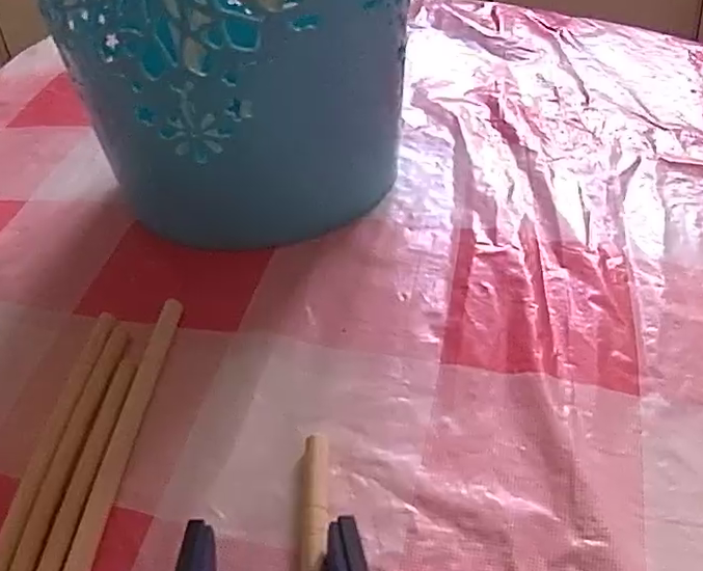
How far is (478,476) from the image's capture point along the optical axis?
0.449 feet

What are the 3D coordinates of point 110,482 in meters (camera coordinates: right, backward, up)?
(-0.056, -0.136, -0.045)

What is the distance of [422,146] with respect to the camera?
0.782 feet

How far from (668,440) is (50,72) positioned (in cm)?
34.5

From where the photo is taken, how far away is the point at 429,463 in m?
0.140

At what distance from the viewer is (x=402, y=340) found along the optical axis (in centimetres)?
16.8

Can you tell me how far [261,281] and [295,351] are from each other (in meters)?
0.030

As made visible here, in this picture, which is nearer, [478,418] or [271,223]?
[478,418]

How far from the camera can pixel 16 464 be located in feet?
0.463

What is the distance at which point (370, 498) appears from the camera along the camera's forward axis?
0.133 m

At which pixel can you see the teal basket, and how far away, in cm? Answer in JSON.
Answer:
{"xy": [217, 1], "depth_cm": 13.9}

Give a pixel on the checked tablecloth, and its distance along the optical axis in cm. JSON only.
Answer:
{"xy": [637, 335], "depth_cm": 16.6}

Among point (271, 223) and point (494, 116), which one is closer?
point (271, 223)

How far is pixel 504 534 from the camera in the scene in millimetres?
126

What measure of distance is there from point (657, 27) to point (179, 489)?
1.124m

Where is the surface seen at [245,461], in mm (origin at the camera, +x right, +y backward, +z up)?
(-24, -142, -40)

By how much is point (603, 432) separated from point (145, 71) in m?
0.145

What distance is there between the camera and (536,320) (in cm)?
17.1

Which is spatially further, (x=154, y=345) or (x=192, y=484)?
(x=154, y=345)
